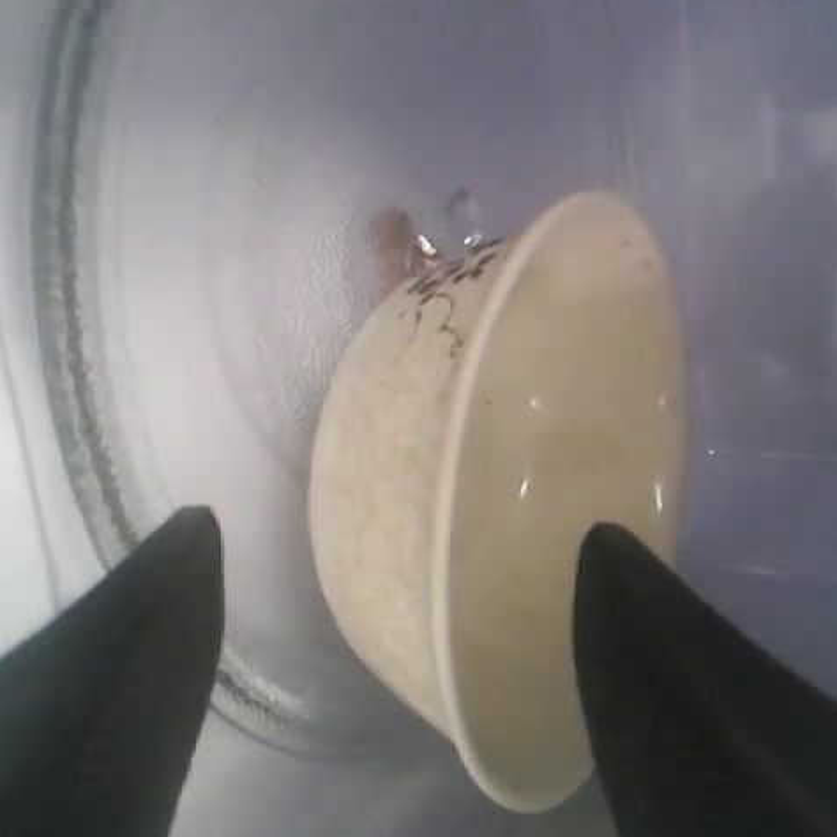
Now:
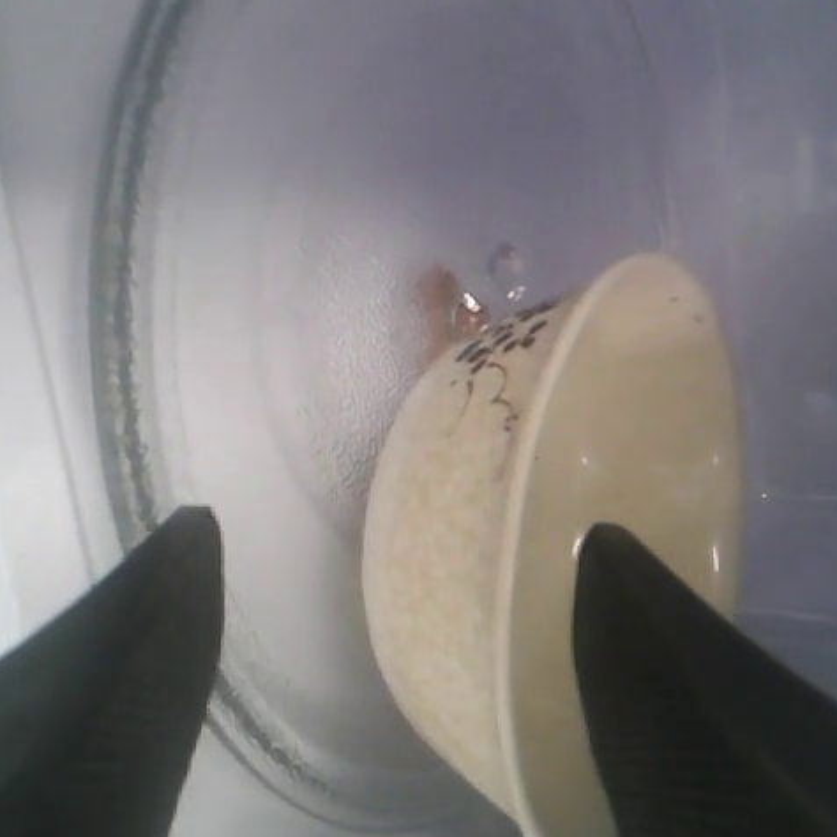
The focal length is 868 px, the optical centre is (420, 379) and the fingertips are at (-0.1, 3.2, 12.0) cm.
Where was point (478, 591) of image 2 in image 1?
[418, 510]
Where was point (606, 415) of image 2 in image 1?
[558, 357]
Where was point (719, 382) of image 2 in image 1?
[666, 329]
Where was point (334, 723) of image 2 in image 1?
[275, 645]
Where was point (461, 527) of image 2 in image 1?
[404, 449]
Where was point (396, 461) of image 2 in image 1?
[344, 390]
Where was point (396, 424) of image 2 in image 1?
[346, 355]
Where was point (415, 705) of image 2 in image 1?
[356, 624]
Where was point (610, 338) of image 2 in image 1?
[559, 275]
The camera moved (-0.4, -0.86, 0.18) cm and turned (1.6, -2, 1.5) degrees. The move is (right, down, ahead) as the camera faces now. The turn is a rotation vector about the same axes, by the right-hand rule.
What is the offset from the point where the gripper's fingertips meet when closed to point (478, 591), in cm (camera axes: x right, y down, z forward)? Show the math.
Same point in image 1: (418, 510)
Lens distortion: small
Corrected for the turn = (418, 510) rotated by (-1.6, 2, -1.5) degrees = (452, 535)
Shift in y = 535 − 591 = -56 px
Pixels from centre = 535 − 379 = 156 px
Depth = (focal length × move down − pixels from centre × move ahead) / shift = (868 × (-0.86) − 156 × 0.18) / (-56) = (-746.48 − 28.08) / (-56) = -774.56 / (-56) = 13.8 cm
Right of the camera = (x − centre x) × depth / focal length = (478 − 420) × 13.8 / 868 = 0.9 cm
Down from the camera = (y − centre y) × depth / focal length = (591 − 379) × 13.8 / 868 = 3.4 cm
From the fingertips = (right, down, depth) − fingertips = (0.9, 3.4, 13.8) − (-0.1, 3.2, 12.0) = (1.0, 0.2, 1.8) cm
Is that point where the fingertips would close? no
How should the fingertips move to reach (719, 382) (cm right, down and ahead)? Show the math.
Same point in image 1: (666, 329)
Lens distortion: small
Corrected for the turn = (666, 329) rotated by (-1.6, 2, -1.5) degrees = (698, 346)
Shift in y = 346 − 382 = -36 px
Pixels from centre = 346 − 379 = -33 px
Depth = (focal length × move down − pixels from centre × move ahead) / shift = (868 × (-0.86) − (-33) × 0.18) / (-36) = (-746.48 − (-5.94)) / (-36) = -740.54 / (-36) = 20.6 cm
Right of the camera = (x − centre x) × depth / focal length = (719 − 420) × 20.6 / 868 = 7.1 cm
Down from the camera = (y − centre y) × depth / focal length = (382 − 379) × 20.6 / 868 = 0.1 cm
From the fingertips = (right, down, depth) − fingertips = (7.1, 0.1, 20.6) − (-0.1, 3.2, 12.0) = (7.2, -3.1, 8.6) cm
Is that point where the fingertips would close? no
